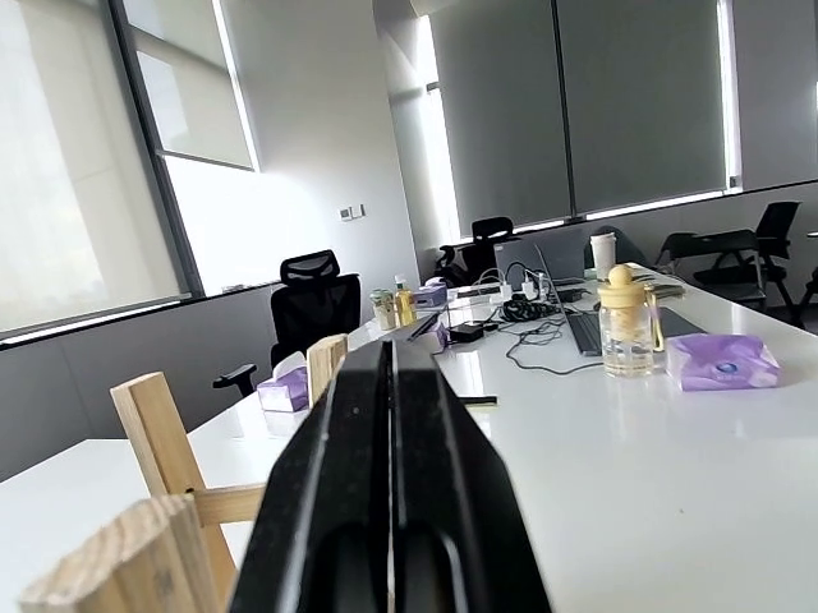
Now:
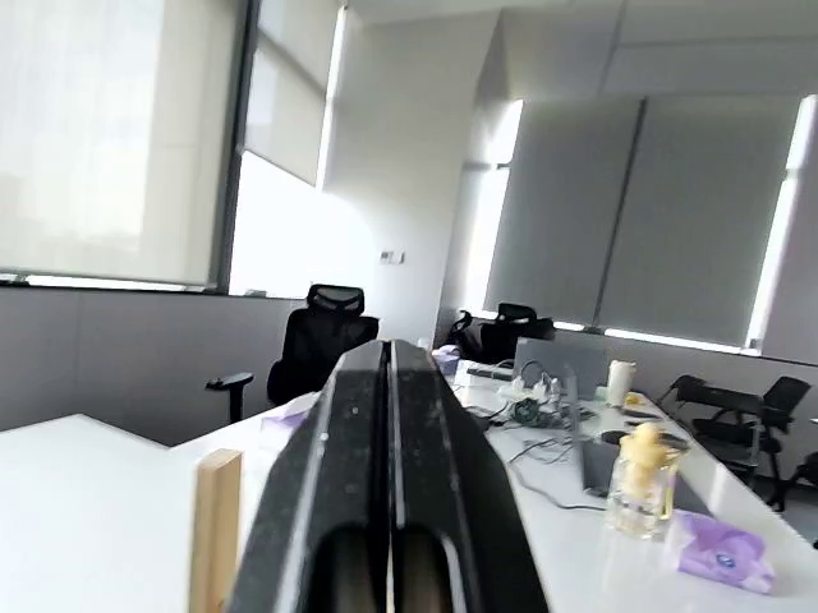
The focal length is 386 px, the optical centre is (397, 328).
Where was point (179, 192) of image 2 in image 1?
[117, 216]
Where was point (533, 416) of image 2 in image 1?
[523, 311]
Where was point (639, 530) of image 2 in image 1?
[640, 370]
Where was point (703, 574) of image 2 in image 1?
[709, 386]
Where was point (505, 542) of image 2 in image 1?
on the gripper
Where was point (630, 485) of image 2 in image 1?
[618, 330]
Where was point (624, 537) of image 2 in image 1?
[626, 379]
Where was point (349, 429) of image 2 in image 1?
on the gripper
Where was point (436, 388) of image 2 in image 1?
on the gripper
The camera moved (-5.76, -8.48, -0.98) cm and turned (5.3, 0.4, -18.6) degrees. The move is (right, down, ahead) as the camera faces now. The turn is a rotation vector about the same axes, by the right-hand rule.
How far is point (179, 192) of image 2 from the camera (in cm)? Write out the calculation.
Same point in image 1: (117, 216)
Lens distortion: small
Without the rotation = (117, 216) rotated by (-5.3, -0.4, 18.6) degrees = (165, 172)
Parallax in y = 172 - 192 = -20 px
Pixels from centre = 172 - 328 = -156 px
Depth = (focal length * move down - pixels from centre * move ahead) / parallax = (386 * (-8.48) - (-156) * (-0.98)) / (-20) = (-3273.28 - 152.88) / (-20) = -3426.16 / (-20) = 171.3 cm
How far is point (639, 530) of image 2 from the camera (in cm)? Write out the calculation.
Same point in image 1: (640, 370)
Lens distortion: small
Without the rotation = (640, 370) rotated by (-5.3, -0.4, 18.6) degrees = (610, 483)
Parallax in y = 483 - 530 = -47 px
Pixels from centre = 483 - 328 = 155 px
Depth = (focal length * move down - pixels from centre * move ahead) / parallax = (386 * (-8.48) - 155 * (-0.98)) / (-47) = (-3273.28 - (-151.9)) / (-47) = -3121.38 / (-47) = 66.4 cm
